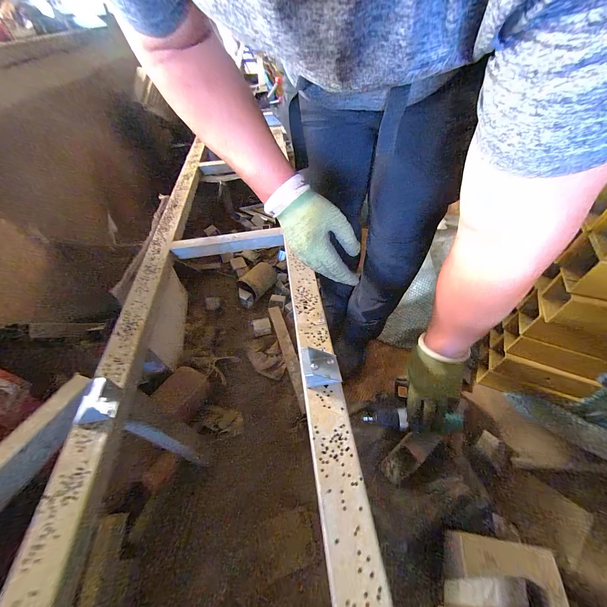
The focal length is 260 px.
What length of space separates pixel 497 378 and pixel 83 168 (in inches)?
64.34

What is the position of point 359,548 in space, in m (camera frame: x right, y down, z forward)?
(0.052, 0.230, 0.244)

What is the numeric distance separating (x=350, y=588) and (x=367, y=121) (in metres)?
0.648

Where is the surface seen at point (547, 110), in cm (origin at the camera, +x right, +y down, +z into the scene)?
(16.5, -13.0, 17.5)

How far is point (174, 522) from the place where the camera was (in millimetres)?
588

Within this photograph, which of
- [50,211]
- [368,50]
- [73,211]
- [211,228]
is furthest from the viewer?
[211,228]

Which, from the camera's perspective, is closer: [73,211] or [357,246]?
[357,246]

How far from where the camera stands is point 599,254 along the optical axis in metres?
0.433

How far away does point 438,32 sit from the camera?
0.604 ft

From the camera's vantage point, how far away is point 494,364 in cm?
72.6

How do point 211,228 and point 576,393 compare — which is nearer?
point 576,393

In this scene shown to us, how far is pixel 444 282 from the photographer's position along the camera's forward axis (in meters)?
0.370

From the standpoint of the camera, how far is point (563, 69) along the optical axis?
0.156m

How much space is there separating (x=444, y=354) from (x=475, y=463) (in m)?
0.404

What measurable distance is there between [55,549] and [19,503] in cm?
13.7

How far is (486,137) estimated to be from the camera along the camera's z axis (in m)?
0.214

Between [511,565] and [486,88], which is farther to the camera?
[511,565]

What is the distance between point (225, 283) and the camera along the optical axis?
1113 mm

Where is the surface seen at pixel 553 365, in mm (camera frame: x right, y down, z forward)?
(556, 137, 576)

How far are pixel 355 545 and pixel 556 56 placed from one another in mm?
401

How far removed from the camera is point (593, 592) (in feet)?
1.595

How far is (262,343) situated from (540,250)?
0.763 m

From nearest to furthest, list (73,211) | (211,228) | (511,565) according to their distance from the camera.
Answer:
(511,565) → (73,211) → (211,228)
